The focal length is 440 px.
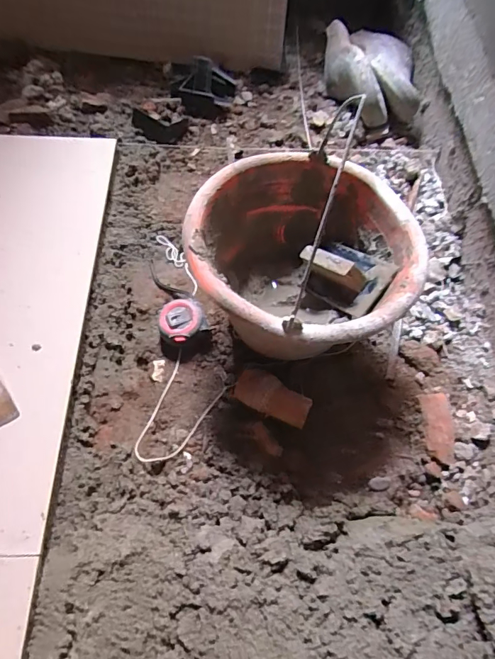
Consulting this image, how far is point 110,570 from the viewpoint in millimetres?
424

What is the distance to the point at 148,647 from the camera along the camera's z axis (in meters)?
0.40

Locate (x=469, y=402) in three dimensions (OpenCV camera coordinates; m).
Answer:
(0.284, 0.094, 0.571)

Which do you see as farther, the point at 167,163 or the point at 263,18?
the point at 263,18

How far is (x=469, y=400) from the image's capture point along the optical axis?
0.57 metres

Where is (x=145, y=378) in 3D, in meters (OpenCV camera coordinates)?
(-0.130, 0.063, 0.566)

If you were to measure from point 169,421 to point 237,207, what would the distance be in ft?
0.89

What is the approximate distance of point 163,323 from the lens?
56.7 cm

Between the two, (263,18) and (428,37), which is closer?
(428,37)

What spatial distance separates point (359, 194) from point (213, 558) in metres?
0.43

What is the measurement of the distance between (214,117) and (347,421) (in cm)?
60.0

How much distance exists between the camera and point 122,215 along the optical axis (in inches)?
26.52

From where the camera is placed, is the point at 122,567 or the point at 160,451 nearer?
the point at 122,567

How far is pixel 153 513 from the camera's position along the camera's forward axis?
0.47 m

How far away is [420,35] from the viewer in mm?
772

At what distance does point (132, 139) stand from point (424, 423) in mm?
638

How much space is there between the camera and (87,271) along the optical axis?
600mm

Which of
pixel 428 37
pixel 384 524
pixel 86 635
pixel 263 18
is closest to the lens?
pixel 86 635

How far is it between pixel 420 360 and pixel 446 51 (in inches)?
18.27

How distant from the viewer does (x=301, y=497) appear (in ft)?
1.62

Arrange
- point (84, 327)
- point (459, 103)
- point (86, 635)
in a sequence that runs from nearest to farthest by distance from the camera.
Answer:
point (86, 635) < point (84, 327) < point (459, 103)

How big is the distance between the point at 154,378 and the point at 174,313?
0.09m

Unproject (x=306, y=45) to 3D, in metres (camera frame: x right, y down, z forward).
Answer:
(0.121, -0.588, 0.920)
